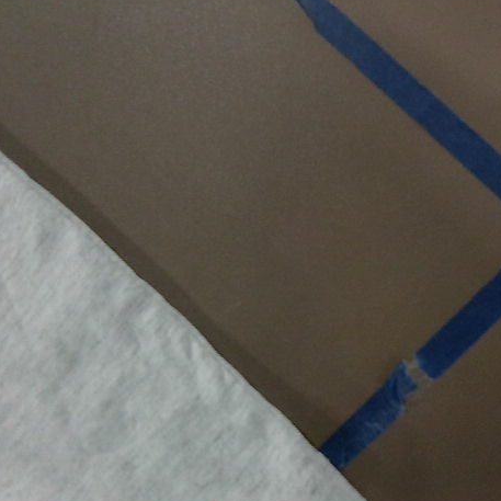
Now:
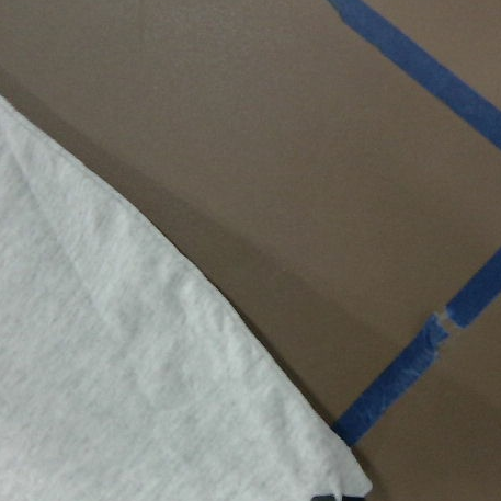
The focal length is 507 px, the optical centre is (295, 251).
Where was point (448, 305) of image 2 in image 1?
[419, 353]
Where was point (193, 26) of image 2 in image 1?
[153, 27]
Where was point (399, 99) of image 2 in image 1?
[375, 121]
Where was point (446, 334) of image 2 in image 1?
[415, 386]
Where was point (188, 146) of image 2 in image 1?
[140, 159]
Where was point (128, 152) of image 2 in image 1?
[74, 163]
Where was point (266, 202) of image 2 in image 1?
[224, 227]
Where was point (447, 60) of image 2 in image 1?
[429, 81]
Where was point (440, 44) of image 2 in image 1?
[422, 63]
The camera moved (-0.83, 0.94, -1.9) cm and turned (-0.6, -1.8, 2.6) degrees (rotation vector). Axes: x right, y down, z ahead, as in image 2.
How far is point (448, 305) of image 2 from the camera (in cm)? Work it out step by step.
In image 1: (419, 353)
Lens distortion: small
Corrected for the turn = (419, 353) rotated by (0.6, 1.8, -2.6) degrees = (440, 342)
Parallax in y = 342 - 305 = 37 px
Pixels from centre = 342 - 251 = 91 px
Depth = (focal length * move down - pixels from centre * move ahead) / parallax = (507 * 0.94 - 91 * (-1.9)) / 37 = (476.58 - (-172.9)) / 37 = 649.48 / 37 = 17.6 cm
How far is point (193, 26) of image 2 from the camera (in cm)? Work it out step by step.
In image 1: (153, 27)
Lens distortion: small
Corrected for the turn = (153, 27) rotated by (0.6, 1.8, -2.6) degrees = (159, 29)
Parallax in x = 159 - 193 = -34 px
Pixels from centre = 159 - 295 = -136 px
Depth = (focal length * move right - pixels from centre * move ahead) / parallax = (507 * (-0.83) - (-136) * (-1.9)) / (-34) = (-420.81 - 258.4) / (-34) = -679.21 / (-34) = 20.0 cm
